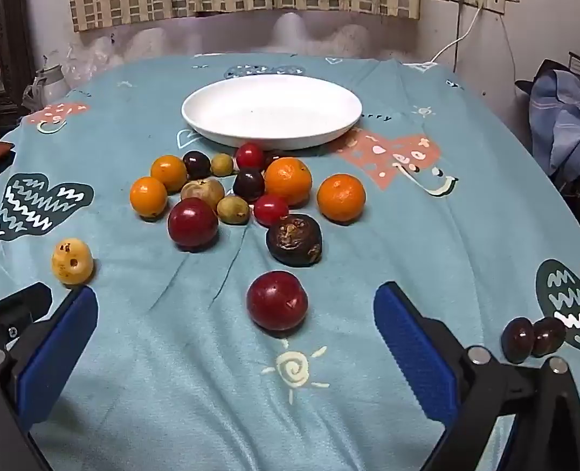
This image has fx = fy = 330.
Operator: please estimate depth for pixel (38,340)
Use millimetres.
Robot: 65 mm or so.
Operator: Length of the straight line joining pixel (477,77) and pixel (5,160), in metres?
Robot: Around 1.530 m, point to point.
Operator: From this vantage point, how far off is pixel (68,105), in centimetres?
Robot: About 52.3 cm from the camera.
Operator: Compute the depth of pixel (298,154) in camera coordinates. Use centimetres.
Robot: Its depth is about 38.9 cm.
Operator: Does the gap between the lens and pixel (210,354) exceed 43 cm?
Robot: Nope.
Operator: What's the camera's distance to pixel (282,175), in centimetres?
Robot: Pixel (282,175) sits about 30.2 cm away.
